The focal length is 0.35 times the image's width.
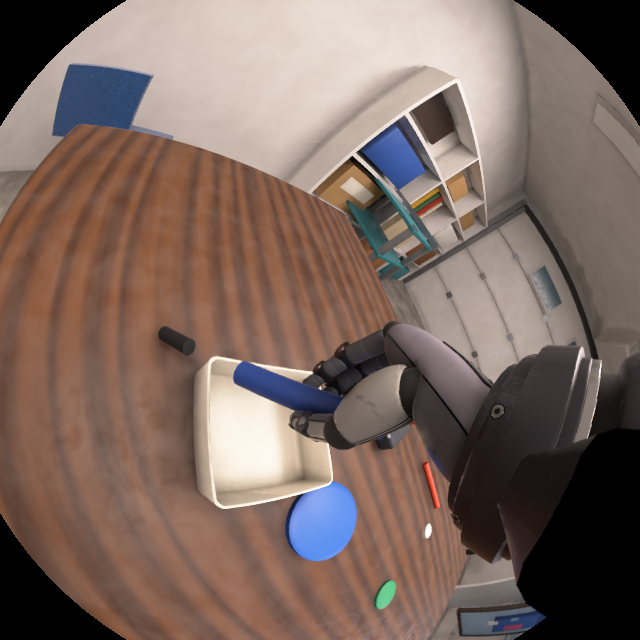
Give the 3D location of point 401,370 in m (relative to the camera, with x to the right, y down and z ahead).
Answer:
(0.030, 0.019, 0.078)

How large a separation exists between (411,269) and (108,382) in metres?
4.052

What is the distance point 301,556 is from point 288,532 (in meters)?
0.042

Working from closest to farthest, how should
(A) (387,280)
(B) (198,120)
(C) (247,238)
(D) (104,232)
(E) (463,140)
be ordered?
(D) (104,232) → (C) (247,238) → (B) (198,120) → (E) (463,140) → (A) (387,280)

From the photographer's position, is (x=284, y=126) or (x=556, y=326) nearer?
(x=284, y=126)

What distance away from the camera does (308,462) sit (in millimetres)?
227

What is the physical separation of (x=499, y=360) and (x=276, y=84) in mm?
4295

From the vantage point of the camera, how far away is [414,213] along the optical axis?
171.7cm

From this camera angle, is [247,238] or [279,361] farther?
[247,238]

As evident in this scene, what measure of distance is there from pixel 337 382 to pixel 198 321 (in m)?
0.177

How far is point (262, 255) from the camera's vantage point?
0.362 m

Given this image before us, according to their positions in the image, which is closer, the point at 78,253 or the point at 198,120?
the point at 78,253

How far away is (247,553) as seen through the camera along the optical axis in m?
0.135

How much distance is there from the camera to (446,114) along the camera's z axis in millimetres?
1034

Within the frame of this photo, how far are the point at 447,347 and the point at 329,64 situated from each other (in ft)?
5.456

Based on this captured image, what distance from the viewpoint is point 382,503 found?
290 mm

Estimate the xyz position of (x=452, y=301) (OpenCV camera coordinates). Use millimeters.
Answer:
(2247, -314, 3362)

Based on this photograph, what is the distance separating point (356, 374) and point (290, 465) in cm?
16.4

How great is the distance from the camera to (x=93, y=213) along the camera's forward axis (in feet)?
0.526

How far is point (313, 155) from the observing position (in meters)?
1.383

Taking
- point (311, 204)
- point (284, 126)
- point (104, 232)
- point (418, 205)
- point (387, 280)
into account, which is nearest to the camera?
point (104, 232)

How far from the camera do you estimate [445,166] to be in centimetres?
153.0

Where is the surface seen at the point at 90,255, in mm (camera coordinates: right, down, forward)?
(-259, -73, 152)
